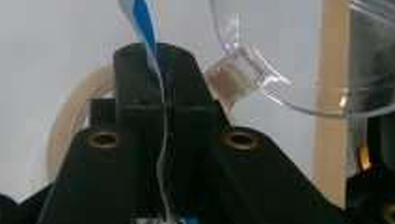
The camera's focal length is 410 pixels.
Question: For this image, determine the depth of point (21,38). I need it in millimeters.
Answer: 241mm

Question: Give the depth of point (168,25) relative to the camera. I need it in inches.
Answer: 11.6in

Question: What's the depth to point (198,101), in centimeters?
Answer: 9.5cm

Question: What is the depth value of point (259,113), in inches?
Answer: 12.1in

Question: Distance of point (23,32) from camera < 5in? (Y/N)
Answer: N

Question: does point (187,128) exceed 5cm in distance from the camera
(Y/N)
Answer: Y

